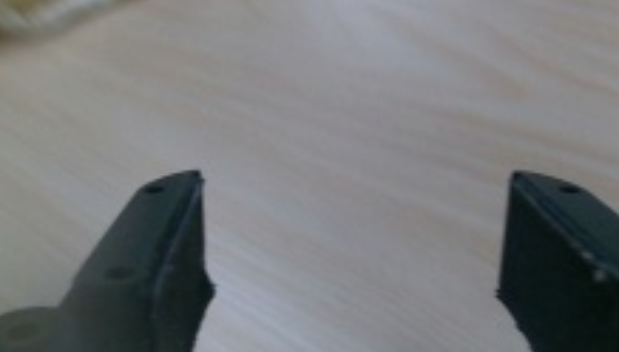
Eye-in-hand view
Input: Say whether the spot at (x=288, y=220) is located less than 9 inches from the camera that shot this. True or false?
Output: True.
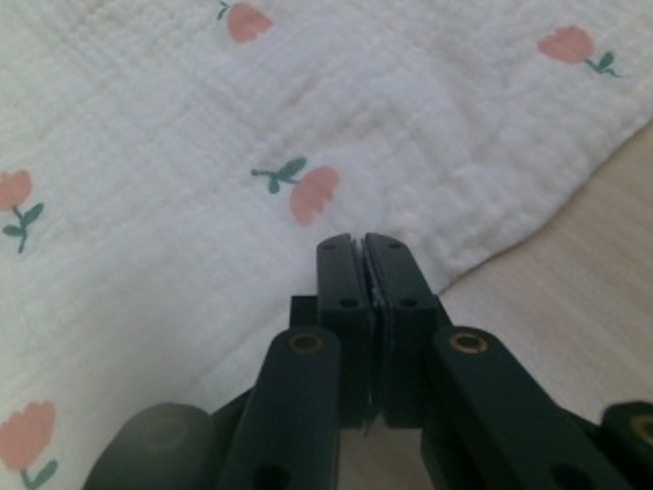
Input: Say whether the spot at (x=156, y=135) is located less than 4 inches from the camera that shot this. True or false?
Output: False.
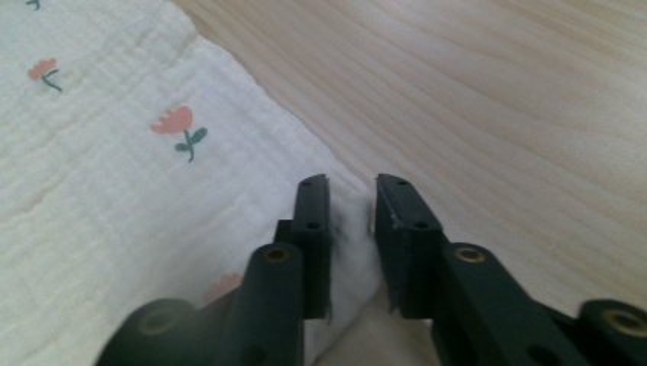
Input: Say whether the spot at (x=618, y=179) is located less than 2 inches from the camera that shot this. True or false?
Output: False.
